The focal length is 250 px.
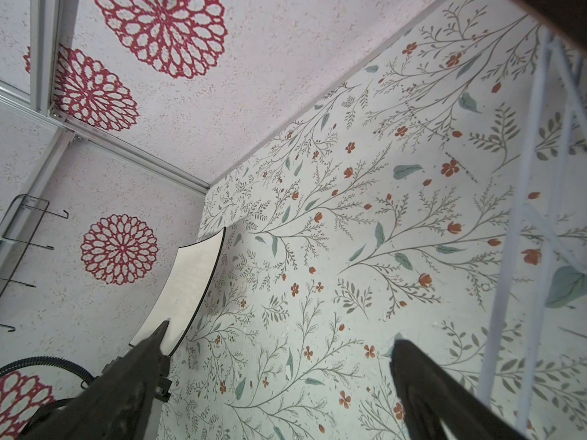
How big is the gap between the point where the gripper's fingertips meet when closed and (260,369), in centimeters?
30.7

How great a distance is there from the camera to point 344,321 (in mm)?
291

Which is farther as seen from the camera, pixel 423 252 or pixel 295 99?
pixel 295 99

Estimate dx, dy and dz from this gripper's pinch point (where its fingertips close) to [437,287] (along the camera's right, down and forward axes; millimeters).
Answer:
(138, 9, 142)

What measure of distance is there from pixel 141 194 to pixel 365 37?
647mm

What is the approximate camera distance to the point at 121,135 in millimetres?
616

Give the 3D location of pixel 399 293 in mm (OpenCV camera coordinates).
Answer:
(106, 70, 258)

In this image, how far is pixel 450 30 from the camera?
1.032 ft

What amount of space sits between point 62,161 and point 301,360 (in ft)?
2.24

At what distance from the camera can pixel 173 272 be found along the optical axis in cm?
55.4

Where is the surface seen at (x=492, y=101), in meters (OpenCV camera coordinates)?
(0.195, -0.110, 0.255)

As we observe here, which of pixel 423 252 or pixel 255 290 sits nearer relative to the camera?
pixel 423 252

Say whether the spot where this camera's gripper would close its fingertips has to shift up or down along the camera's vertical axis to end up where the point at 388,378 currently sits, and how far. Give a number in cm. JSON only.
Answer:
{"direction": "down", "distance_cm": 9.1}

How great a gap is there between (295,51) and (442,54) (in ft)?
0.79

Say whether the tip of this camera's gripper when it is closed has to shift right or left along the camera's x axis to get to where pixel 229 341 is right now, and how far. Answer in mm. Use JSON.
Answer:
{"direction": "left", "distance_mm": 106}

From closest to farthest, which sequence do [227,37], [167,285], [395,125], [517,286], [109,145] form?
[517,286] < [395,125] < [227,37] < [167,285] < [109,145]

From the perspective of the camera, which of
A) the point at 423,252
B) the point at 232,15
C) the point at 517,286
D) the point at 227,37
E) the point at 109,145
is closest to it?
the point at 517,286

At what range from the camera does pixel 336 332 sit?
29.3 cm

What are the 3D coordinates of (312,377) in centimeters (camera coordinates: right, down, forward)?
(2.1, 17.4, 29.6)

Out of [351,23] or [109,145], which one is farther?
[109,145]

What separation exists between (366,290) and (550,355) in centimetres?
13.9

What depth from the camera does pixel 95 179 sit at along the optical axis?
1.957ft

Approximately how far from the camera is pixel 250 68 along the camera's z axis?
467mm

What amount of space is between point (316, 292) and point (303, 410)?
12.4 centimetres

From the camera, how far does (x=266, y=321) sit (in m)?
0.38

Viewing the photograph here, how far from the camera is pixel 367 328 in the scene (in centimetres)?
27.0

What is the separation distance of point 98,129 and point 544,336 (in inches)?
33.30
